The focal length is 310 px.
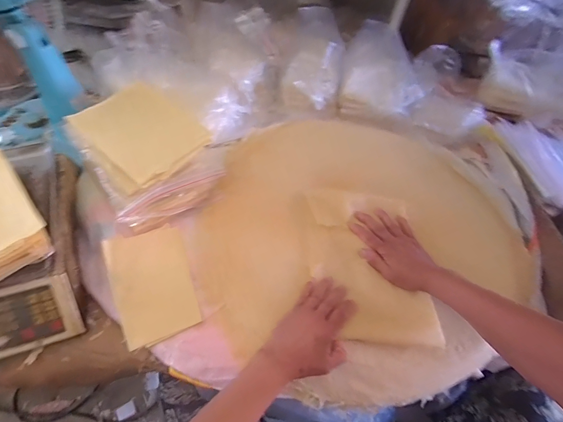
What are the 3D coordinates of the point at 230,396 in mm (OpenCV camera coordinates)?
(-56, 204, 344)

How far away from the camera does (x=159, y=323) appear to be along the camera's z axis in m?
0.447

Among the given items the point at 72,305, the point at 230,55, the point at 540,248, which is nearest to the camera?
the point at 72,305

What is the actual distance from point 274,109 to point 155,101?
319mm

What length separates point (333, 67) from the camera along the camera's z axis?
0.770 m

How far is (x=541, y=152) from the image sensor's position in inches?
27.65

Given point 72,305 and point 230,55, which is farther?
point 230,55

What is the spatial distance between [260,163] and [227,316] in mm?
297

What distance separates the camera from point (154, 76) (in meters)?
0.635

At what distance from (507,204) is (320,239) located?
43.2 cm

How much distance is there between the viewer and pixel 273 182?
0.587 m

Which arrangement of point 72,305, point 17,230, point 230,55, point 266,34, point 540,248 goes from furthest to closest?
point 266,34 > point 230,55 > point 540,248 > point 72,305 > point 17,230

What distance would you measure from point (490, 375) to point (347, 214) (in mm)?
361

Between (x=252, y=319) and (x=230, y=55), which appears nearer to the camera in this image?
(x=252, y=319)

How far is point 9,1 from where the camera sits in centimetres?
46.0

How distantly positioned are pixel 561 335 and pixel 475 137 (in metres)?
0.552

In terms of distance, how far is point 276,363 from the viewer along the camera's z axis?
384 millimetres

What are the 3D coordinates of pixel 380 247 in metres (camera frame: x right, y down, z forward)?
(0.166, 0.062, 0.525)

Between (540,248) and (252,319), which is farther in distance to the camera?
(540,248)

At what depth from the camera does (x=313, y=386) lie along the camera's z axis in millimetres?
433

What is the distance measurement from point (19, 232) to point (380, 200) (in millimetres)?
579

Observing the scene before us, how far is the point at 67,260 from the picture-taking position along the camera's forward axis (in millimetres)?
465

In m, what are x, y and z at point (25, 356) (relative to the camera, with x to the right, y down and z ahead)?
(-0.389, 0.221, 0.466)
